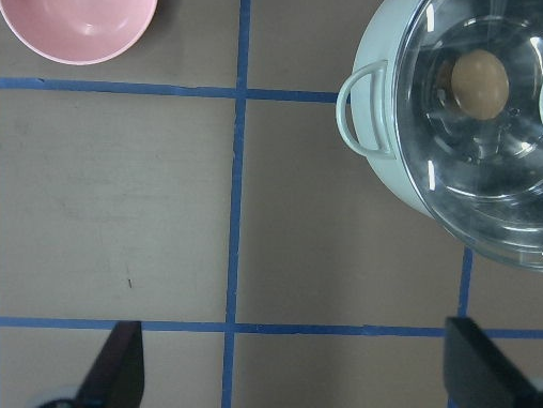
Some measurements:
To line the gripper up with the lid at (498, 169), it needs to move 0.207m to the right.
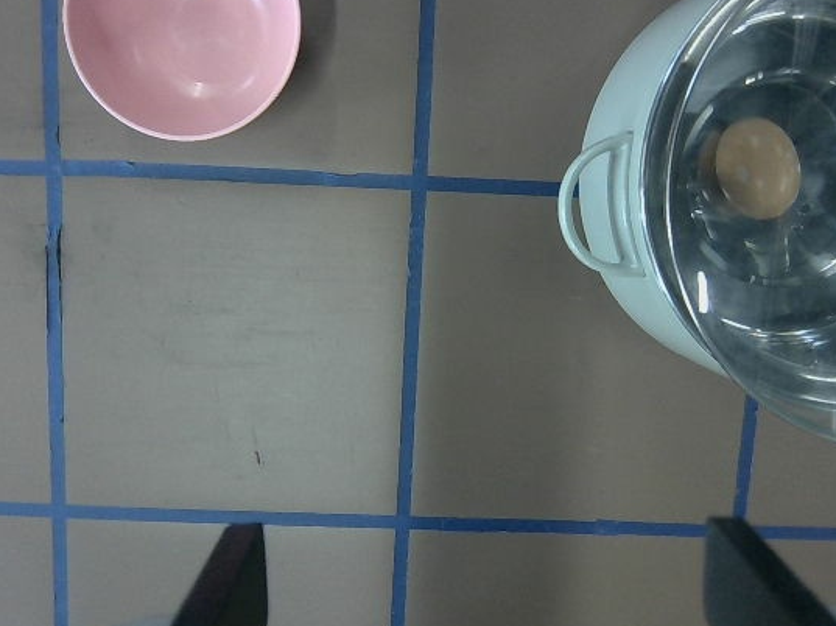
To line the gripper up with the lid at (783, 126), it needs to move 0.207m to the right.
